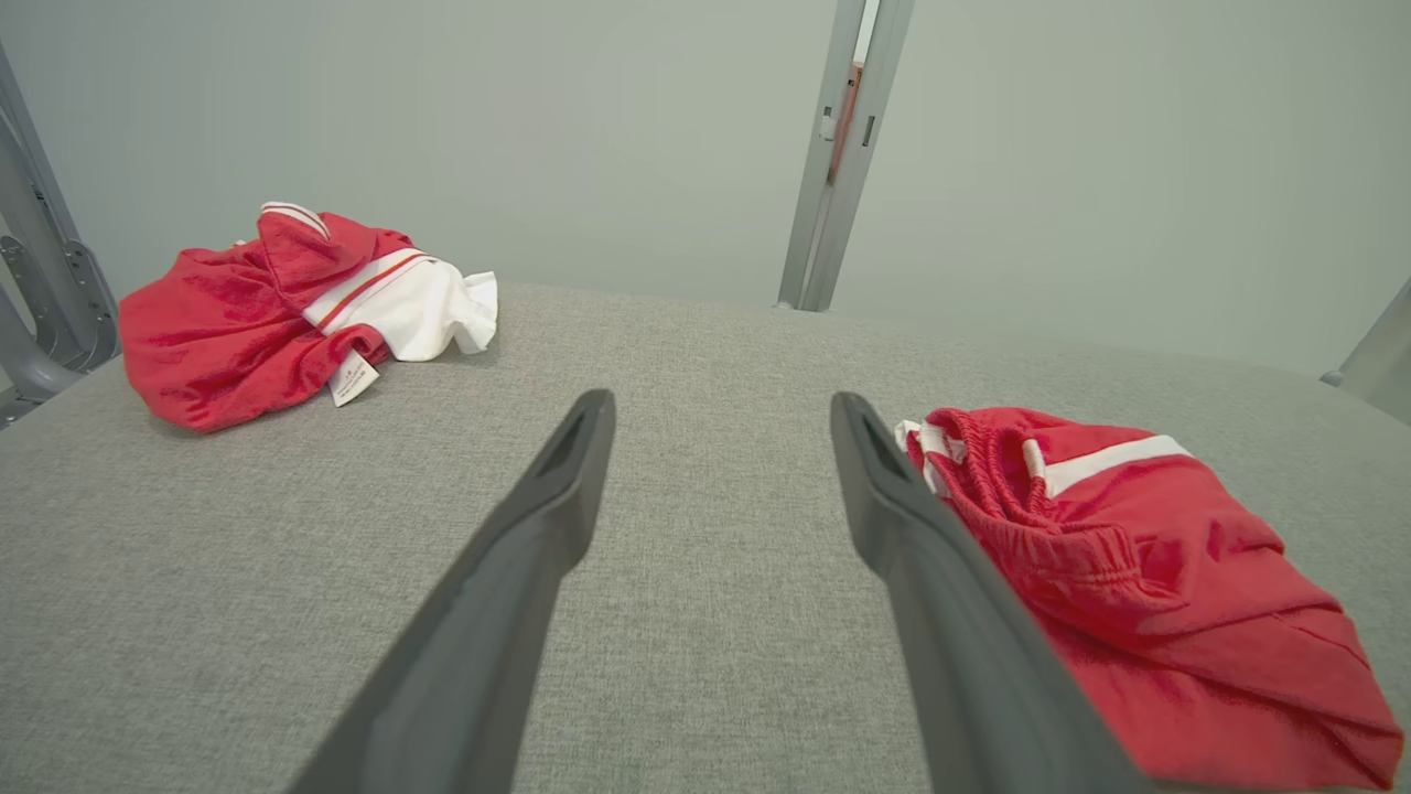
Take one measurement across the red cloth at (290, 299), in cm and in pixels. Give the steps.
Real span ≈ 18.3 cm
Edge pixels: (130, 382), (408, 239)
Span in the image = √((408 - 130)² + (382 - 239)²) = 313 px
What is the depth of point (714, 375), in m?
0.341
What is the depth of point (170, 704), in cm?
15.9
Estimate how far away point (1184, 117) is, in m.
0.653
